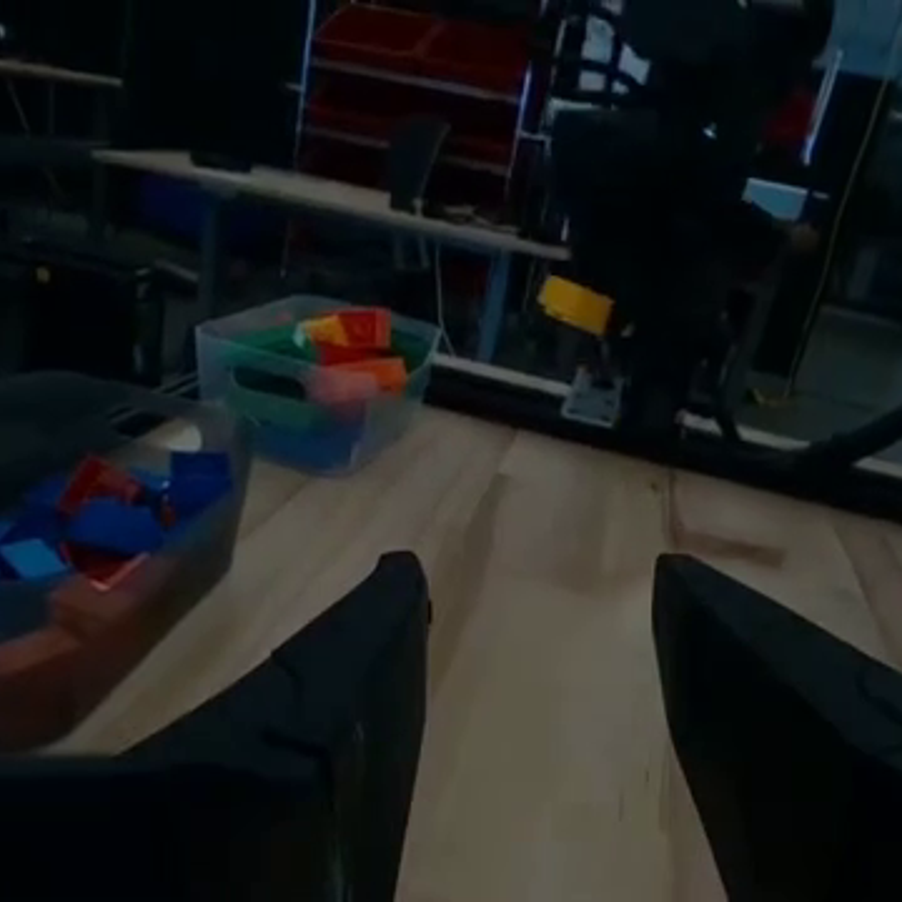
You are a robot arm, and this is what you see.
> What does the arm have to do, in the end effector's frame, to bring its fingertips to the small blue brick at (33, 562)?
Left 20.7 cm; down 11.0 cm; forward 22.3 cm.
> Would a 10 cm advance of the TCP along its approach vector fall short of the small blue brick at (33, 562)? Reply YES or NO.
YES.
